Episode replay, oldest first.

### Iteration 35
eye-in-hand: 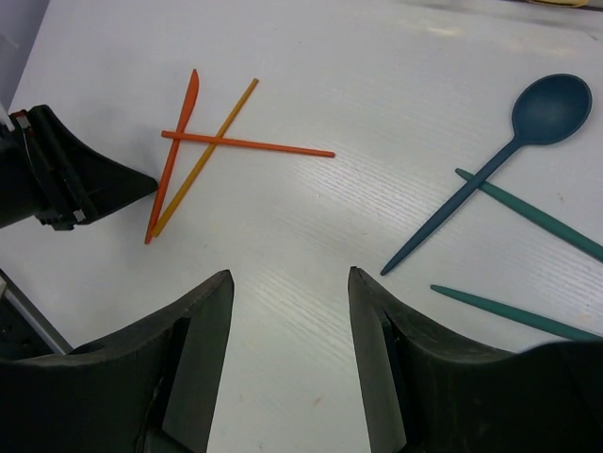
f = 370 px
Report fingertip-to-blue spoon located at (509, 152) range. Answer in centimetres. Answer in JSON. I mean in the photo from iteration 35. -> {"estimate_cm": 18.7}

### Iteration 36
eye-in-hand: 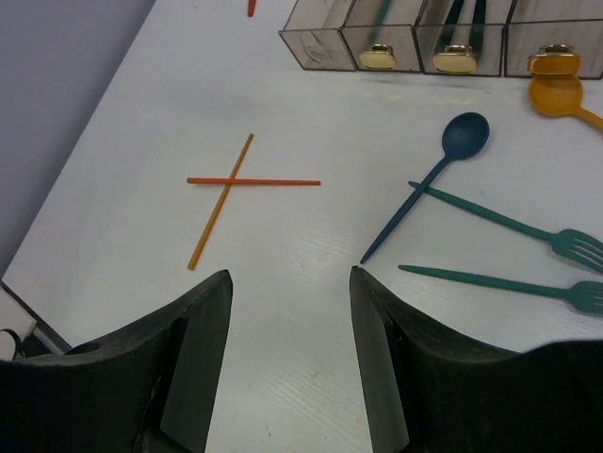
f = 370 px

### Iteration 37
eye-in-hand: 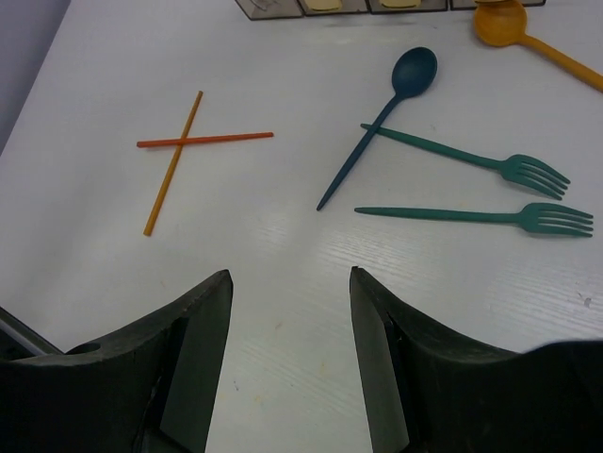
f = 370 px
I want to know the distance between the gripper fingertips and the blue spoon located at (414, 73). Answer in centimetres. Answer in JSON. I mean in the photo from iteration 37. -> {"estimate_cm": 26.9}
